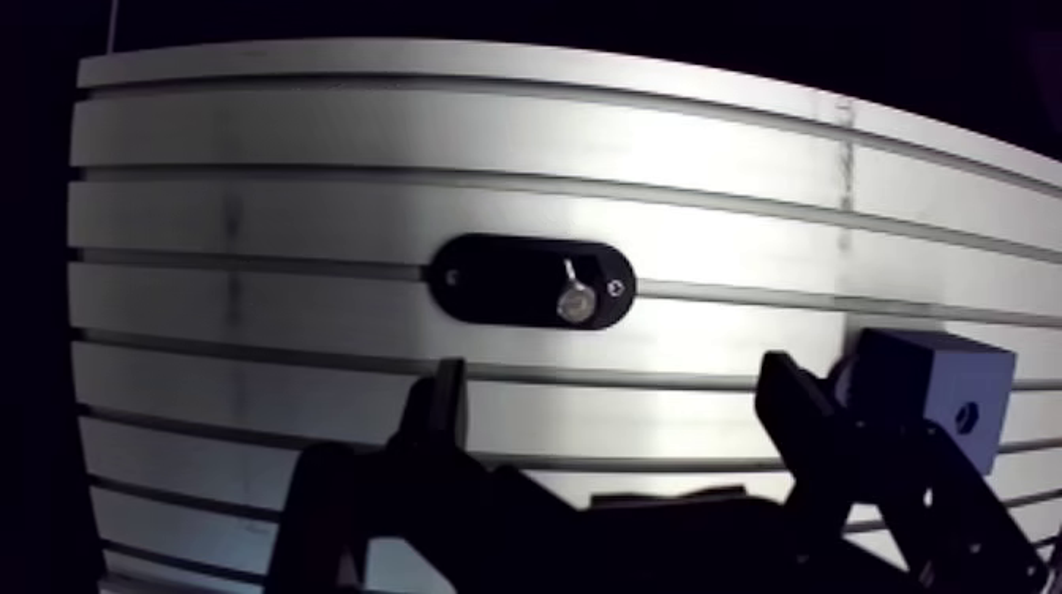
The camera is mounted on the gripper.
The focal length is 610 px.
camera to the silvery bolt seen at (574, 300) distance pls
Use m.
0.263 m.
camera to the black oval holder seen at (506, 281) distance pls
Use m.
0.301 m.
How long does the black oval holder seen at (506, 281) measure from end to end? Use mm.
109 mm.
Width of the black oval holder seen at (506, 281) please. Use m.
0.044 m.
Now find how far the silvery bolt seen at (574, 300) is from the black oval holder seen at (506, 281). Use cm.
4.9 cm.
